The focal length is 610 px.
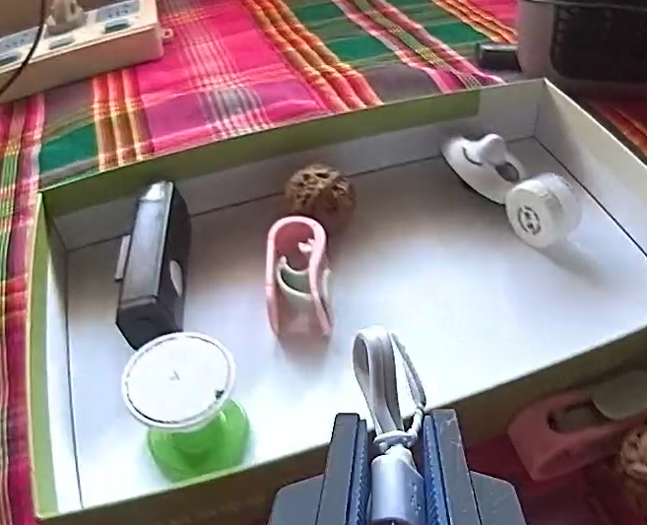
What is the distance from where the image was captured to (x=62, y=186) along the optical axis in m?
0.23

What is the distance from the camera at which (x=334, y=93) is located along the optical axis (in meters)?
0.34

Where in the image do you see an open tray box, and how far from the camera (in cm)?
(627, 187), 23.1 cm

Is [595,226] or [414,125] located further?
[414,125]

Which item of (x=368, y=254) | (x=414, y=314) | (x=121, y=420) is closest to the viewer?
(x=121, y=420)

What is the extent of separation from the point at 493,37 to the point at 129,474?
1.176ft

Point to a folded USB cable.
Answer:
(391, 453)

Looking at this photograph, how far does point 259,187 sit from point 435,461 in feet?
0.60

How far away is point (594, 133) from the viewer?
243 mm

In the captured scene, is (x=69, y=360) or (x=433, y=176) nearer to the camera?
(x=69, y=360)

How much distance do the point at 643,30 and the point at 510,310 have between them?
0.20 m

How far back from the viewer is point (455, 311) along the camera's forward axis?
8.52 inches

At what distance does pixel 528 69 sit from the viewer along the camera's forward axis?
0.32 metres

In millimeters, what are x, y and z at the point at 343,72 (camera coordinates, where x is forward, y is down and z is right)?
(350, -113, 10)

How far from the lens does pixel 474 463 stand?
6.82 inches

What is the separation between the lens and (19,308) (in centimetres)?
23.1

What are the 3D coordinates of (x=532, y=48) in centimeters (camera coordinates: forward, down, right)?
(31.0, -12.0, 11.4)

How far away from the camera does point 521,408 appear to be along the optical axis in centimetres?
16.6

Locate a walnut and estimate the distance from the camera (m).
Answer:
(319, 194), 0.232 m

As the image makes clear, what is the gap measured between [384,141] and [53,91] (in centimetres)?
24.4
